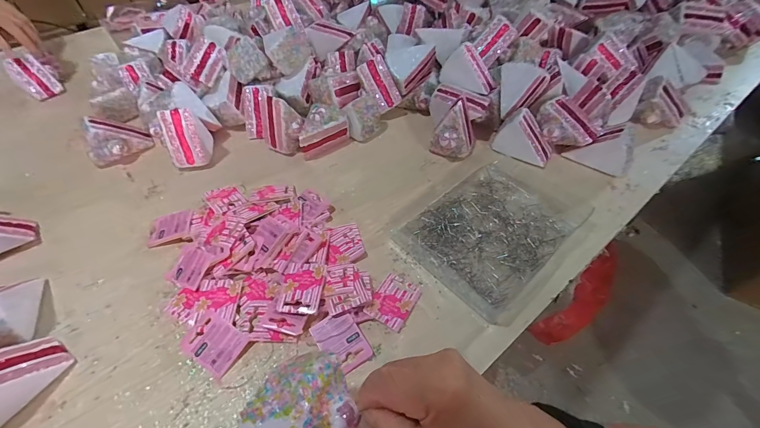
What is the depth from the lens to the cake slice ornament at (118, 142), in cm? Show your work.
Opposite edges: (86, 142), (154, 142)
True size across the line of sight ≈ 11.0 cm
Size in pixels = 154 - 86 = 68 px
Focal length ≈ 340 px
Distance from the camera = focal length * true size / size in pixels = 340 * 11.0 / 68 = 55.0 cm
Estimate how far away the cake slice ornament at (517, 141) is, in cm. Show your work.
Opposite edges: (498, 128), (551, 154)
True size across the line of sight ≈ 9.2 cm
Size in pixels = sqrt((551 - 498)^2 + (154 - 128)^2) = 59 px
Distance from the camera = focal length * true size / size in pixels = 340 * 9.2 / 59 = 53.0 cm
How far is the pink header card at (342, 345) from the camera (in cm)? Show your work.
Opposite edges: (327, 316), (357, 367)
True size across the line of sight ≈ 6.3 cm
Size in pixels = sqrt((357 - 327)^2 + (367 - 316)^2) = 59 px
Distance from the camera = focal length * true size / size in pixels = 340 * 6.3 / 59 = 36.3 cm
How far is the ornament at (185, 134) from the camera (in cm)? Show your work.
Opposite edges: (185, 108), (185, 168)
True size across the line of sight ≈ 9.3 cm
Size in pixels = 168 - 108 = 60 px
Distance from the camera = focal length * true size / size in pixels = 340 * 9.3 / 60 = 52.7 cm
